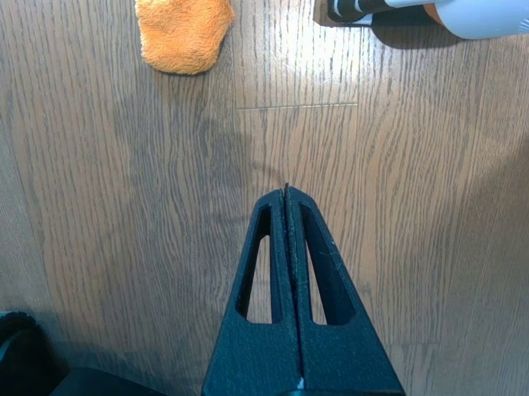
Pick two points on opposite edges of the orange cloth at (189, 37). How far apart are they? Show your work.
True size ≈ 8.1 cm
Opposite edges: (140, 37), (224, 37)
Size in the image = 224 − 140 = 84 px
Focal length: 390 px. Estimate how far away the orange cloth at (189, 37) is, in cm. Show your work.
Depth = focal length × true size ÷ size in the image = 390 × 8.1 ÷ 84 = 37.6 cm
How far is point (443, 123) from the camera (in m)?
0.416
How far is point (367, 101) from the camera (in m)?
0.408
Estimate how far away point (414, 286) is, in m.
0.484
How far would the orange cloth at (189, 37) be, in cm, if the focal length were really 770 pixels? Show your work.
Depth = focal length × true size ÷ size in the image = 770 × 8.1 ÷ 84 = 74.2 cm
